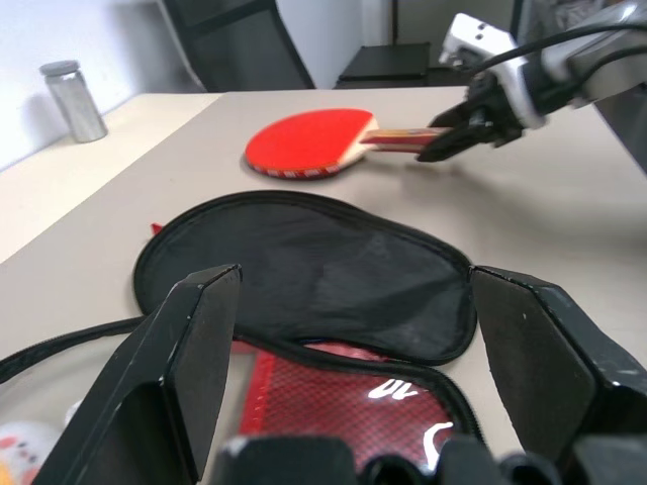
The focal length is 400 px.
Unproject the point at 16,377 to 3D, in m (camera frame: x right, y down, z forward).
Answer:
(-0.201, 0.086, 0.262)

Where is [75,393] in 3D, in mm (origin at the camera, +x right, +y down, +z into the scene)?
(-154, 92, 248)

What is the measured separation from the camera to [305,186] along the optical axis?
0.432 m

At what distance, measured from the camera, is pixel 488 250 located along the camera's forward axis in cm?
32.0

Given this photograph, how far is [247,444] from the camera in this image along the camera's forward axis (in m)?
0.051

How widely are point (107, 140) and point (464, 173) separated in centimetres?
52.8

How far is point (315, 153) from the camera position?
46.3 cm

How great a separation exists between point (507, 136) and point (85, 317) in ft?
1.245

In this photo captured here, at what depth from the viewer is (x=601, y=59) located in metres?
0.274

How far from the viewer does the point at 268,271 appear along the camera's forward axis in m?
0.318

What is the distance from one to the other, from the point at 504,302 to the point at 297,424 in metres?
0.156

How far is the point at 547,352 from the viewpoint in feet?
0.227

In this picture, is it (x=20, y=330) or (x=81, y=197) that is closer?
(x=20, y=330)

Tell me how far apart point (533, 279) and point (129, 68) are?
2.868ft

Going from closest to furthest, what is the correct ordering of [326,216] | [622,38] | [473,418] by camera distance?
[473,418], [622,38], [326,216]

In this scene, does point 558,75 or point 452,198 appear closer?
point 558,75

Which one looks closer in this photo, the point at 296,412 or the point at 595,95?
the point at 296,412

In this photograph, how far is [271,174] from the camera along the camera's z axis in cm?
45.4

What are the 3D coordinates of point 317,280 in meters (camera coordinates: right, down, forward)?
(-0.003, 0.026, 0.305)

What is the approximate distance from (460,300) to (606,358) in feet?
0.720

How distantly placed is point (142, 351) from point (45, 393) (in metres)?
0.248

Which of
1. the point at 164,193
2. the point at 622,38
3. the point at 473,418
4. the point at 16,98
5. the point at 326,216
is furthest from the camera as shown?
the point at 16,98

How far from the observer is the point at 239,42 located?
85.5cm
